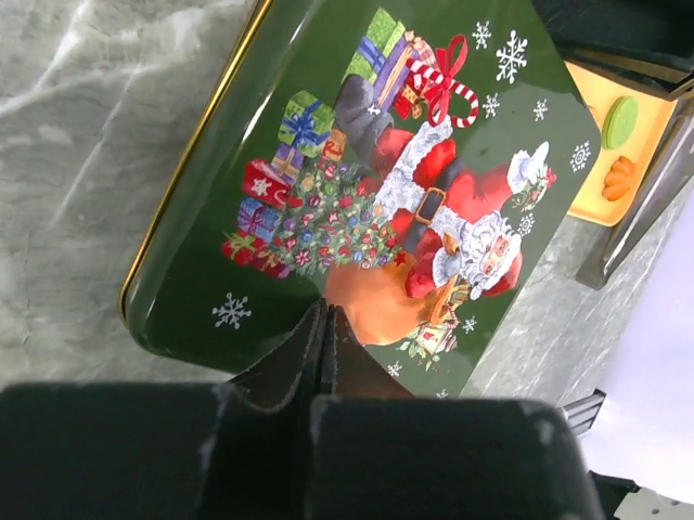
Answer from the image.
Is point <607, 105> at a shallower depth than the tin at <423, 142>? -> No
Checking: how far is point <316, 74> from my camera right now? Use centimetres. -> 12.0 cm
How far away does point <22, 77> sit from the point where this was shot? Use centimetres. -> 12.5 cm
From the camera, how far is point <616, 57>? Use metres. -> 0.168 m
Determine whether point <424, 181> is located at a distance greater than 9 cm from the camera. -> Yes
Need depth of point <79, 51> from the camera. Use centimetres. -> 13.1 cm
